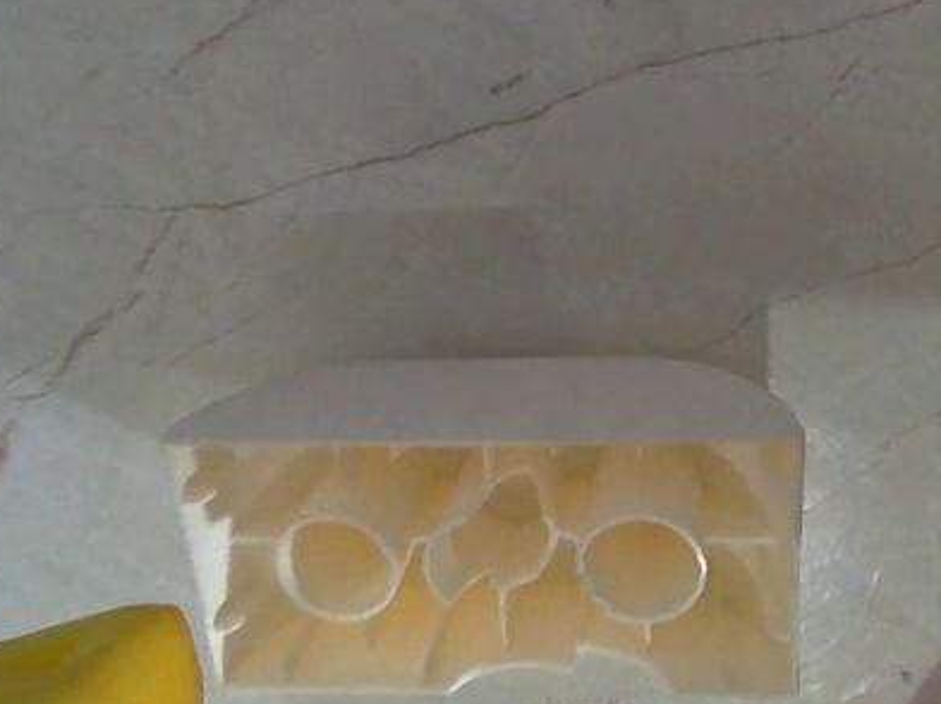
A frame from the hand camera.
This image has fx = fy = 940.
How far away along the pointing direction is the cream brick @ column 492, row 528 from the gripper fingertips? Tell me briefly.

13 millimetres from the fingertips.

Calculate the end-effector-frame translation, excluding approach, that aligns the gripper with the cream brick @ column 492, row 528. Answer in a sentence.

You'd go 14 millimetres to the left and 5 millimetres up.

